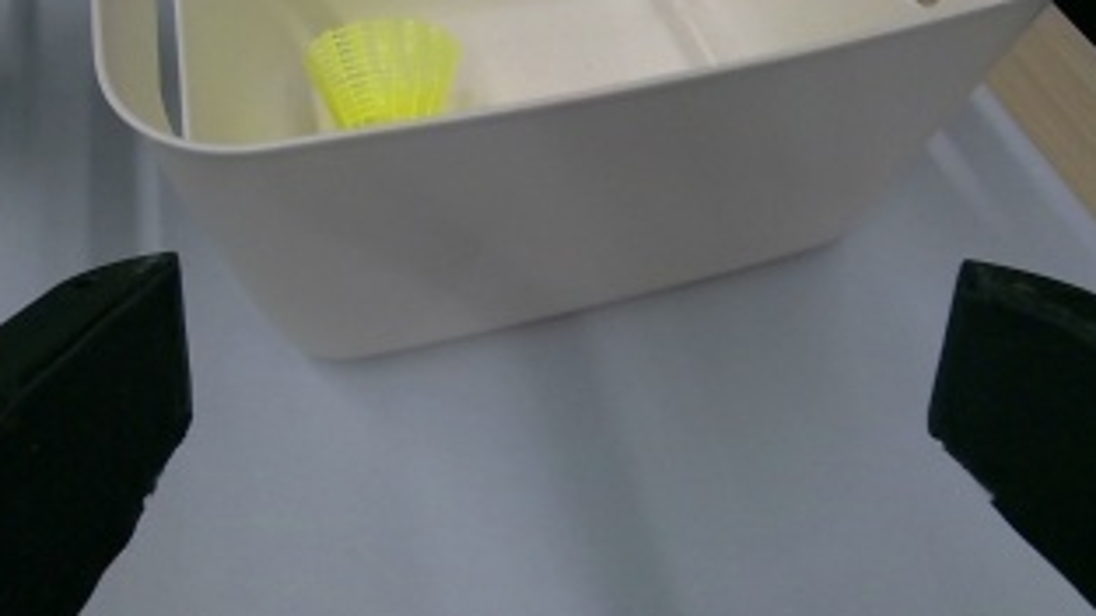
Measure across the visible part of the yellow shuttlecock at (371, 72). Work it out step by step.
Actual size ≈ 6.1 cm
Edges: (315, 80), (457, 60)
Size in pixels = sqrt((457 - 315)^2 + (80 - 60)^2) = 143 px
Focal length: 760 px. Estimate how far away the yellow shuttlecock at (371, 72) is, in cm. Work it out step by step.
Distance = focal length * actual size / size in pixels = 760 * 6.1 / 143 = 32.4 cm
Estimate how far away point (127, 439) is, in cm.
7.3
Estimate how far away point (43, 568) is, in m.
0.062
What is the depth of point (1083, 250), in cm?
31.7
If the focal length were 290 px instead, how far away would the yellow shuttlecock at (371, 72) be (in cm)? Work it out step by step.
Distance = focal length * actual size / size in pixels = 290 * 6.1 / 143 = 12.4 cm
